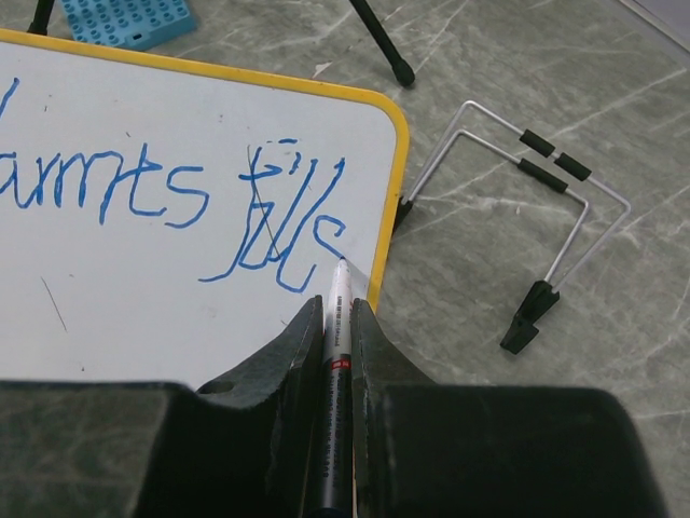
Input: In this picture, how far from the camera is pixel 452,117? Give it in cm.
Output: 44.9 cm
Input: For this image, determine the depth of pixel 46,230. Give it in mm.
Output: 220 mm
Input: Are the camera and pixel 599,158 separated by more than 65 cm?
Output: Nope
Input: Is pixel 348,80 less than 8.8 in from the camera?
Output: Nope
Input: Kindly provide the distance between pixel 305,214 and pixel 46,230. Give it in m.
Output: 0.142 m
